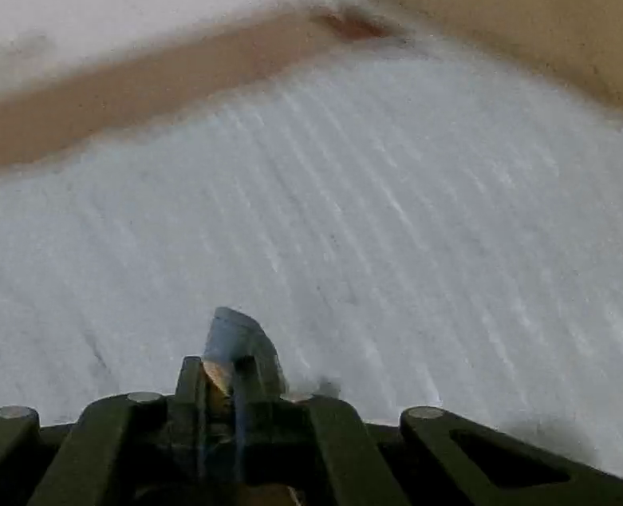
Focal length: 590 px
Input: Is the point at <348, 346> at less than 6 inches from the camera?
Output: no
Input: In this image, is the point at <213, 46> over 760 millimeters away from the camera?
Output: yes
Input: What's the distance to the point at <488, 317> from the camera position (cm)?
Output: Depth: 28.8 centimeters.
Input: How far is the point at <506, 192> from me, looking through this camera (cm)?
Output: It's roughly 37.5 centimeters from the lens.
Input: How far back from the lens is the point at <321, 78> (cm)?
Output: Roughly 58.5 centimeters from the viewpoint.
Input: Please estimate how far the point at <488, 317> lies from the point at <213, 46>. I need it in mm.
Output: 953 millimeters or so.
